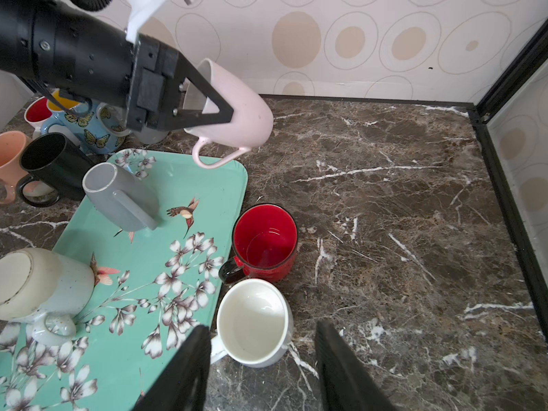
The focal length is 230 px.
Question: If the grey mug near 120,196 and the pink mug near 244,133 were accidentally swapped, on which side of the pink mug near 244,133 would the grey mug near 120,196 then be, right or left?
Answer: Right.

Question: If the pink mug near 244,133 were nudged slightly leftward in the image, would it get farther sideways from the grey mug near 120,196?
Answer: No.

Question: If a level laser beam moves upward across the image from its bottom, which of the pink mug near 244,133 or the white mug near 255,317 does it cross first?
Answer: The white mug.

